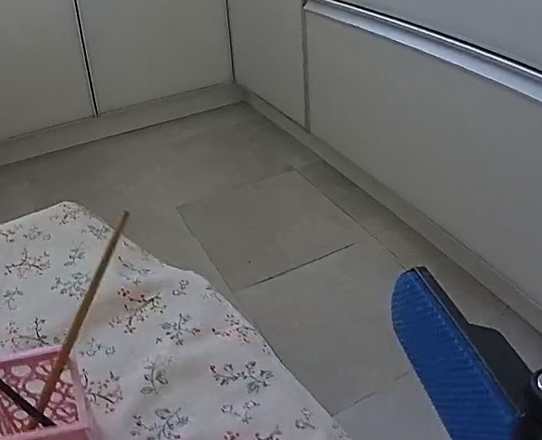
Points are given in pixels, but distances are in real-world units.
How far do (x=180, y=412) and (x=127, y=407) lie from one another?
0.046 metres

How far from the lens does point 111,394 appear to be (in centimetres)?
41.8

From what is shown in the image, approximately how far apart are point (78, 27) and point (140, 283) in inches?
35.22

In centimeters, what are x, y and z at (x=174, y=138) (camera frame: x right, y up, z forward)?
(-26.0, 22.1, 137.0)

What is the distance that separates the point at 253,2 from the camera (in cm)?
117.6

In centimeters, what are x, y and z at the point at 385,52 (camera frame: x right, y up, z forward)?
(20.2, 27.8, 83.2)

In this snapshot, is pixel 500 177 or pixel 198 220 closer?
pixel 500 177

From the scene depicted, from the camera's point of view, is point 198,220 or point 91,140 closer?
point 198,220

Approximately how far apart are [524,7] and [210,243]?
706 mm

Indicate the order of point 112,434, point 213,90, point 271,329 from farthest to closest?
1. point 213,90
2. point 271,329
3. point 112,434

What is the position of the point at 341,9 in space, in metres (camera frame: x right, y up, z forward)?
(0.140, 0.385, 0.899)

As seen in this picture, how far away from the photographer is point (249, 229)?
104.6 cm

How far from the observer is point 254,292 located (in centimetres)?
90.1

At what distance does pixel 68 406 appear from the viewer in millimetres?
349

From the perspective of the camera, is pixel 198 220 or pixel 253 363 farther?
pixel 198 220

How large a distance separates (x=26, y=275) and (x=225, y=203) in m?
0.625

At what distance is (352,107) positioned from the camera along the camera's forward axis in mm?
988

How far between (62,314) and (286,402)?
0.237 m

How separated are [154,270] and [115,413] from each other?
0.671 ft

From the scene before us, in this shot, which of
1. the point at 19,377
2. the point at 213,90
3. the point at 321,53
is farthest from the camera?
the point at 213,90

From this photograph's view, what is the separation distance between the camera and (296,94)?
1.164m

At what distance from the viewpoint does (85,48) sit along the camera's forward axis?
119.0 centimetres

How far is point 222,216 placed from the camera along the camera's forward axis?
1083 millimetres
